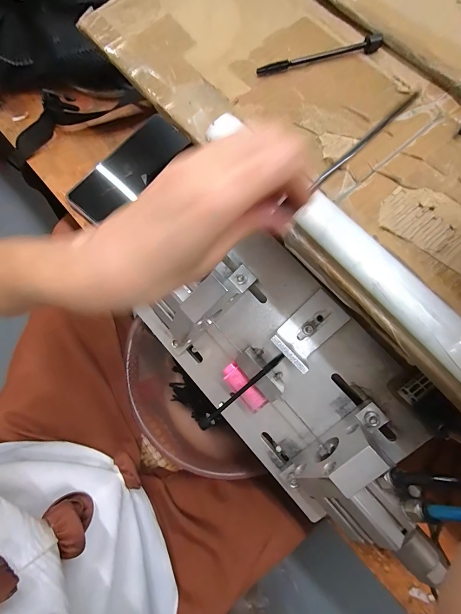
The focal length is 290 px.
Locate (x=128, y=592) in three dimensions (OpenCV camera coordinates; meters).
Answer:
(-0.105, 0.295, 0.302)

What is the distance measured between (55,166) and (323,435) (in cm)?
45.0

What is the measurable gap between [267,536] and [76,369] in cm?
34.4

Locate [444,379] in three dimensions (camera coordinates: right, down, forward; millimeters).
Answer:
(132, 45, 181)

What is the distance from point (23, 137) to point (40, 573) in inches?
18.35

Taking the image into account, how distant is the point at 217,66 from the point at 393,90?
13.9cm

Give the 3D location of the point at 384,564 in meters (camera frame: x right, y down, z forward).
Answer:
(0.146, 0.245, 0.278)

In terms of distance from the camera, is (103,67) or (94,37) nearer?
(94,37)

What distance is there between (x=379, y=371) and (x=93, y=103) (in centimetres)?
48.4

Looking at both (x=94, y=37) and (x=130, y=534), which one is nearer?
(x=94, y=37)

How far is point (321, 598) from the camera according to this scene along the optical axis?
1.986 ft

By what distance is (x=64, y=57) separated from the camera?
372 millimetres

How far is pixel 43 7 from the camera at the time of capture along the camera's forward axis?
33.5cm

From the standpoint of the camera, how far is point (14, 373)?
0.403 metres

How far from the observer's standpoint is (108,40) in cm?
26.0

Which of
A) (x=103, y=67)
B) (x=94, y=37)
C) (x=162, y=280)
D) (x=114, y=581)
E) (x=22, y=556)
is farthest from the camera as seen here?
(x=103, y=67)

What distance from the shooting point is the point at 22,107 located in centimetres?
39.8

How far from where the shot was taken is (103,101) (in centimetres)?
39.8

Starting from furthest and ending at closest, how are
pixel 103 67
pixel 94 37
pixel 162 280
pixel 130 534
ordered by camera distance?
pixel 103 67 → pixel 130 534 → pixel 94 37 → pixel 162 280

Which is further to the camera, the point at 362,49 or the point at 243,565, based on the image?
the point at 243,565

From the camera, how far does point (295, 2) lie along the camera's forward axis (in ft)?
0.815

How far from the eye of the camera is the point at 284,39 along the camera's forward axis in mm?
242

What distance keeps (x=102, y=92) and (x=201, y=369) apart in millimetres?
391
